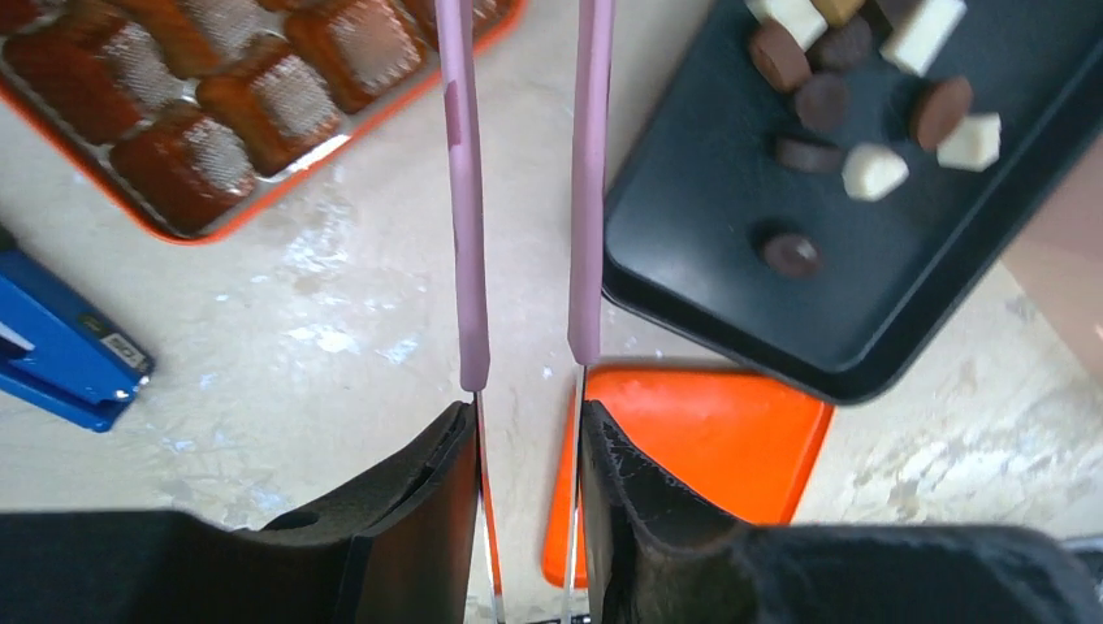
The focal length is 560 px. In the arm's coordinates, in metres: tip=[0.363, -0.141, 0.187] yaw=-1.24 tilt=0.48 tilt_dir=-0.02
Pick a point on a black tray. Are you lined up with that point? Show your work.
Black tray: at (833, 330)
Spot straight below the gripper: (488, 246)
Gap right in the picture ~ 0.224 m
Gap up in the picture ~ -0.066 m
Picture right, in the arm's axes = (cos(yaw), sin(yaw)) = (cos(-1.24), sin(-1.24)) = (0.325, -0.946)
Picture up, in the arm's axes = (-sin(yaw), cos(yaw)) = (0.946, 0.325)
Move = gap right * picture right + gap up * picture up = 0.224 * (0.325, -0.946) + (-0.066) * (0.946, 0.325) = (0.010, -0.233) m
New position = tip + move = (0.363, -0.141) + (0.010, -0.233) = (0.373, -0.374) m
Length of the move = sqrt(0.010**2 + (-0.233)**2) = 0.233 m
Lined up (within 0.02 m)? 0.233 >= 0.02, so no
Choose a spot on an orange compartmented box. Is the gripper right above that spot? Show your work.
Orange compartmented box: at (193, 96)
Spot straight below the gripper: (488, 246)
Gap right in the picture ~ -0.113 m
Gap up in the picture ~ 0.077 m
Picture right, in the arm's axes = (cos(yaw), sin(yaw)) = (cos(-1.24), sin(-1.24)) = (0.325, -0.946)
Picture up, in the arm's axes = (-sin(yaw), cos(yaw)) = (0.946, 0.325)
Move = gap right * picture right + gap up * picture up = -0.113 * (0.325, -0.946) + 0.077 * (0.946, 0.325) = (0.036, 0.132) m
New position = tip + move = (0.363, -0.141) + (0.036, 0.132) = (0.399, -0.009) m
Length of the move = sqrt(0.036**2 + 0.132**2) = 0.137 m
Lined up (within 0.02 m)? 0.137 >= 0.02, so no
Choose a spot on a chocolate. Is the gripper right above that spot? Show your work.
Chocolate: at (775, 51)
Spot straight below the gripper: (488, 246)
Gap right in the picture ~ 0.141 m
Gap up in the picture ~ 0.099 m
Picture right, in the arm's axes = (cos(yaw), sin(yaw)) = (cos(-1.24), sin(-1.24)) = (0.325, -0.946)
Picture up, in the arm's axes = (-sin(yaw), cos(yaw)) = (0.946, 0.325)
Move = gap right * picture right + gap up * picture up = 0.141 * (0.325, -0.946) + 0.099 * (0.946, 0.325) = (0.139, -0.101) m
New position = tip + move = (0.363, -0.141) + (0.139, -0.101) = (0.502, -0.242) m
Length of the move = sqrt(0.139**2 + (-0.101)**2) = 0.172 m
Lined up (within 0.02 m)? 0.172 >= 0.02, so no
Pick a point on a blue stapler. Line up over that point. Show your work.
Blue stapler: at (74, 367)
Spot straight below the gripper: (488, 246)
Gap right in the picture ~ -0.204 m
Gap up in the picture ~ -0.045 m
Picture right, in the arm's axes = (cos(yaw), sin(yaw)) = (cos(-1.24), sin(-1.24)) = (0.325, -0.946)
Picture up, in the arm's axes = (-sin(yaw), cos(yaw)) = (0.946, 0.325)
Move = gap right * picture right + gap up * picture up = -0.204 * (0.325, -0.946) + (-0.045) * (0.946, 0.325) = (-0.109, 0.178) m
New position = tip + move = (0.363, -0.141) + (-0.109, 0.178) = (0.254, 0.037) m
Length of the move = sqrt((-0.109)**2 + 0.178**2) = 0.209 m
Lined up before the move (within 0.02 m)? 0.209 >= 0.02, so no
